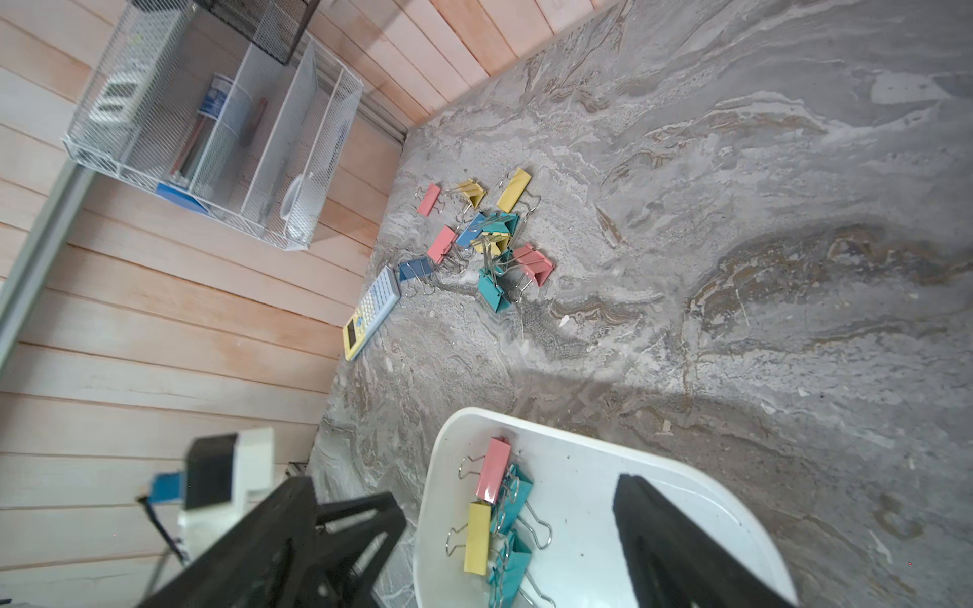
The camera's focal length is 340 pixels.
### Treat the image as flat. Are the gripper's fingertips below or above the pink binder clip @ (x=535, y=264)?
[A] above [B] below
B

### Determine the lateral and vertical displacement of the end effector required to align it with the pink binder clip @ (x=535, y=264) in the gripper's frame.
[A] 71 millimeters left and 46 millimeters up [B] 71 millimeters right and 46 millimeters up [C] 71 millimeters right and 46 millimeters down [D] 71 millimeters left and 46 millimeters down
C

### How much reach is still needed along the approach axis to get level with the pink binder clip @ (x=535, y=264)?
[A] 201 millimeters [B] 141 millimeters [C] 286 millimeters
C

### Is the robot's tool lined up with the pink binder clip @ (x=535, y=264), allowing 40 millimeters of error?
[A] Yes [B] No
B

